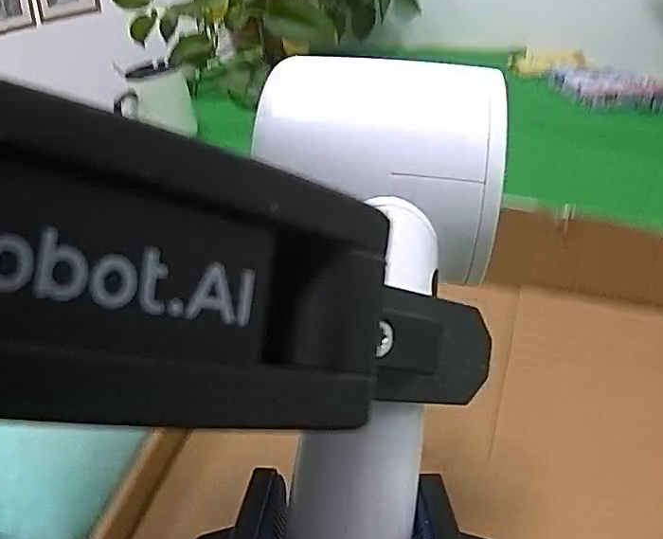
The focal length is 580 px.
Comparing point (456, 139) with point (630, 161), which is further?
point (630, 161)

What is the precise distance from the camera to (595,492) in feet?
0.909

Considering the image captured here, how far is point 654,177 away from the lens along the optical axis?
1.958 ft

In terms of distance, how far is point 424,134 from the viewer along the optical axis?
0.117 meters

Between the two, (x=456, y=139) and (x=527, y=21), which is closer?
(x=456, y=139)

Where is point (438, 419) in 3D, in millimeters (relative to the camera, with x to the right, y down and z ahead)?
(62, 87, 331)

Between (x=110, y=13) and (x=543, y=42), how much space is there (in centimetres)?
90.1

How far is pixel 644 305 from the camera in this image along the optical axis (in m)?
0.389

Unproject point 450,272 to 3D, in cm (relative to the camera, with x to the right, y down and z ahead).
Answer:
(2.6, 0.0, 12.8)

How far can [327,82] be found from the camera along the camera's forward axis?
0.123 metres

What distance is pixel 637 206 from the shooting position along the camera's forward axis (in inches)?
21.42

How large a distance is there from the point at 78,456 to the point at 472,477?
0.658 feet

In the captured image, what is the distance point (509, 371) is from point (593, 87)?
618mm

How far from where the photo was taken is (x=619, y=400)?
328 millimetres

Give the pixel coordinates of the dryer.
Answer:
(368, 206)

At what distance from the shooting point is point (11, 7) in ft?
3.928

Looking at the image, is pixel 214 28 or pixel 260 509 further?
pixel 214 28

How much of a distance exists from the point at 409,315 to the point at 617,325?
13.79 inches
